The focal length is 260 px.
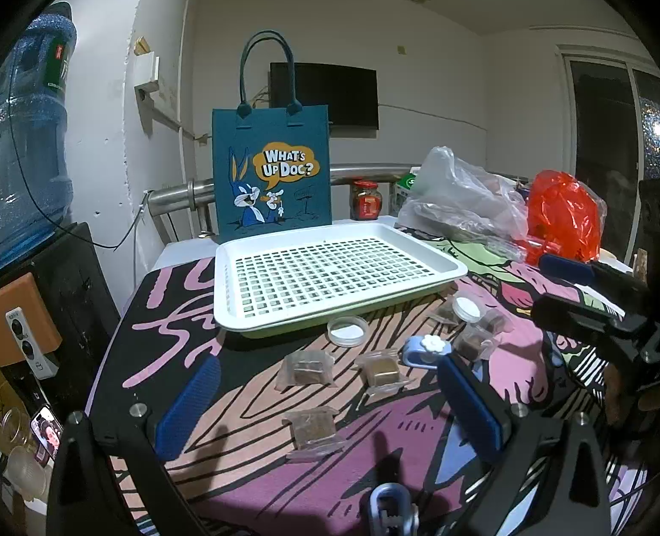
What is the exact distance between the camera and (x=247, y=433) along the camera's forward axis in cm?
15.6

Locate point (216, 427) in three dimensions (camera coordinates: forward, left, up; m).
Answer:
(0.157, 0.086, -0.120)

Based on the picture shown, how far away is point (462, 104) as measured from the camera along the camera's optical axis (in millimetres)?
1927

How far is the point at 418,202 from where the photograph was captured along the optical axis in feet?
1.90

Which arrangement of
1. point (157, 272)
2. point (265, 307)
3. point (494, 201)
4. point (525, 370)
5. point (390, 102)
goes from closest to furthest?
1. point (525, 370)
2. point (265, 307)
3. point (157, 272)
4. point (494, 201)
5. point (390, 102)

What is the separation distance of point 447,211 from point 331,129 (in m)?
1.42

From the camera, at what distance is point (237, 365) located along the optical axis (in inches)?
8.72

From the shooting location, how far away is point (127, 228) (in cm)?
40.7

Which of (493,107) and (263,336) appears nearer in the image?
(263,336)

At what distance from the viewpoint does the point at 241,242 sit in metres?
0.44

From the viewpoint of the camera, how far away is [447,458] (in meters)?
0.13

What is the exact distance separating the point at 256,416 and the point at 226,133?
20.00 inches

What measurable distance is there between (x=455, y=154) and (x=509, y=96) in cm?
94.7

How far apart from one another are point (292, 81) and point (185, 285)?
18.14 inches

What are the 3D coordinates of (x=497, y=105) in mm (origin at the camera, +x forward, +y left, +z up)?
(1885, -1716, 1696)

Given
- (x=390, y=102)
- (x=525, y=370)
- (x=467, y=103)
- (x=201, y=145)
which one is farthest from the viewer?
(x=467, y=103)

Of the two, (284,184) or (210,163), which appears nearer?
(284,184)

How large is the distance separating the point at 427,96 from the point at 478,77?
0.89 metres

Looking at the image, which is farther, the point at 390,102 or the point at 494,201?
the point at 390,102

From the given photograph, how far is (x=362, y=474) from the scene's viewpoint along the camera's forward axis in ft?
0.42

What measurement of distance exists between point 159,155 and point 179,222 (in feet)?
0.84

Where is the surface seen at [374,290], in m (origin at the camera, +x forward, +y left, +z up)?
(0.269, -0.046, -0.023)

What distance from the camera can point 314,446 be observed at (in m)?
0.14
